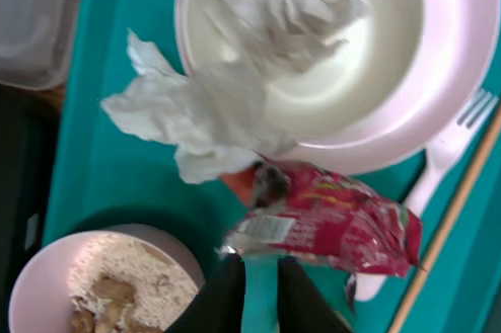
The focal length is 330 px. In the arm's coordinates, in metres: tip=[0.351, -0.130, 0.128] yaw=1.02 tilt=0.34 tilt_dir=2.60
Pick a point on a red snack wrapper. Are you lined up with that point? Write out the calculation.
Red snack wrapper: pixel (319, 219)
Where the gripper would land: (260, 180)
Gap right in the picture ≈ 0.026 m
Gap up in the picture ≈ 0.000 m
Picture right, in the arm's axes = (cos(yaw), sin(yaw)) = (cos(1.02), sin(1.02)) = (0.523, 0.852)
Picture up, in the arm's axes = (-sin(yaw), cos(yaw)) = (-0.852, 0.523)
Move = gap right × picture right + gap up × picture up = 0.026 × (0.523, 0.852) + 0.000 × (-0.852, 0.523) = (0.014, 0.022) m
Goal = tip + move = (0.351, -0.130) + (0.014, 0.022) = (0.365, -0.108) m
Length of the move = √(0.014² + 0.022²) = 0.026 m
Lined up (within 0.02 m)? 0.026 ≥ 0.02, so no
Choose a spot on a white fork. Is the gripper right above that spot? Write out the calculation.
White fork: pixel (446, 147)
Where the gripper would land: (260, 180)
Gap right in the picture ≈ 0.120 m
Gap up in the picture ≈ 0.024 m
Picture right, in the arm's axes = (cos(yaw), sin(yaw)) = (cos(1.02), sin(1.02)) = (0.523, 0.852)
Picture up, in the arm's axes = (-sin(yaw), cos(yaw)) = (-0.852, 0.523)
Move = gap right × picture right + gap up × picture up = 0.120 × (0.523, 0.852) + 0.024 × (-0.852, 0.523) = (0.042, 0.115) m
Goal = tip + move = (0.351, -0.130) + (0.042, 0.115) = (0.393, -0.015) m
Length of the move = √(0.042² + 0.115²) = 0.122 m
Lined up (within 0.02 m)? 0.122 ≥ 0.02, so no
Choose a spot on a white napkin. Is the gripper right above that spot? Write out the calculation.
White napkin: pixel (198, 112)
Where the gripper would land: (260, 180)
Gap right in the picture ≈ -0.028 m
Gap up in the picture ≈ 0.045 m
Picture right, in the arm's axes = (cos(yaw), sin(yaw)) = (cos(1.02), sin(1.02)) = (0.523, 0.852)
Picture up, in the arm's axes = (-sin(yaw), cos(yaw)) = (-0.852, 0.523)
Move = gap right × picture right + gap up × picture up = -0.028 × (0.523, 0.852) + 0.045 × (-0.852, 0.523) = (-0.053, 0.000) m
Goal = tip + move = (0.351, -0.130) + (-0.053, 0.000) = (0.298, -0.130) m
Length of the move = √((-0.053)² + 0.000²) = 0.053 m
Lined up (within 0.02 m)? 0.053 ≥ 0.02, so no
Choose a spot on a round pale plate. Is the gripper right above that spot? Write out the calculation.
Round pale plate: pixel (404, 116)
Where the gripper would land: (260, 180)
Gap right in the picture ≈ 0.090 m
Gap up in the picture ≈ 0.044 m
Picture right, in the arm's axes = (cos(yaw), sin(yaw)) = (cos(1.02), sin(1.02)) = (0.523, 0.852)
Picture up, in the arm's axes = (-sin(yaw), cos(yaw)) = (-0.852, 0.523)
Move = gap right × picture right + gap up × picture up = 0.090 × (0.523, 0.852) + 0.044 × (-0.852, 0.523) = (0.010, 0.100) m
Goal = tip + move = (0.351, -0.130) + (0.010, 0.100) = (0.361, -0.030) m
Length of the move = √(0.010² + 0.100²) = 0.100 m
Lined up (within 0.02 m)? 0.100 ≥ 0.02, so no
